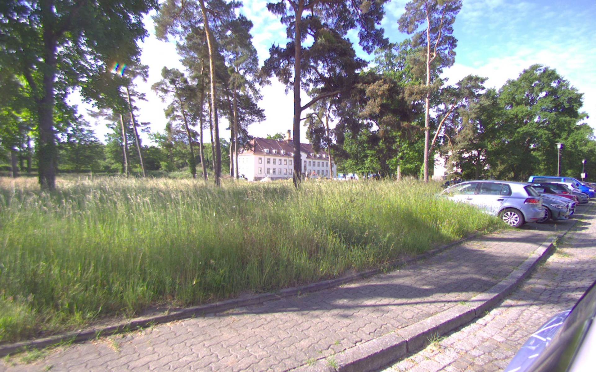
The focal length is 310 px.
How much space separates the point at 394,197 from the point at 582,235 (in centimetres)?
626

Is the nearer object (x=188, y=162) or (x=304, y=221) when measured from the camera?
(x=304, y=221)

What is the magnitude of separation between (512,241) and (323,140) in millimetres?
10294

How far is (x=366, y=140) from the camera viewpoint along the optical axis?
15.9 m

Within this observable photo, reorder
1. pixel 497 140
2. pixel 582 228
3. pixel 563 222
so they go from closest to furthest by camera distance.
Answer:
1. pixel 582 228
2. pixel 563 222
3. pixel 497 140

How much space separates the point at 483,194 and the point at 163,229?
9.72m

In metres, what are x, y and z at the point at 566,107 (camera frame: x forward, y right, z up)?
(68.98, 61.11, 16.20)

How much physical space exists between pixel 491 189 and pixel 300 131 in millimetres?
9836

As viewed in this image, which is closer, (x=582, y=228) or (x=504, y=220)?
(x=504, y=220)

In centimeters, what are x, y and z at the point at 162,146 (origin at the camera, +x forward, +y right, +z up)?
(5184, -2216, 590)

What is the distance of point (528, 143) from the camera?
69.7 m

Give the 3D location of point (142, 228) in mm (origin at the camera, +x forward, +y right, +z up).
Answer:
(4884, -2405, -707)

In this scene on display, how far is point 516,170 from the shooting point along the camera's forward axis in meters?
70.3

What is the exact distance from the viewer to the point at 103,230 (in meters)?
4.89

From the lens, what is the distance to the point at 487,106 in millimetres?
54191

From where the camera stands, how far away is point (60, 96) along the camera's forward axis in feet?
48.5

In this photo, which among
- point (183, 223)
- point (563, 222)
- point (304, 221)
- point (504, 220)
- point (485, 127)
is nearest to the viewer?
point (183, 223)

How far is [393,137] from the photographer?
15.0 m

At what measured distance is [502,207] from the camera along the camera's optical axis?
9897mm

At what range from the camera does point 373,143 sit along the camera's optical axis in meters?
16.0

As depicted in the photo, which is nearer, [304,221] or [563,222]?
[304,221]

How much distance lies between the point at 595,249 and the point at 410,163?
173 feet

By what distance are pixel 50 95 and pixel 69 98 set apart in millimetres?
1413
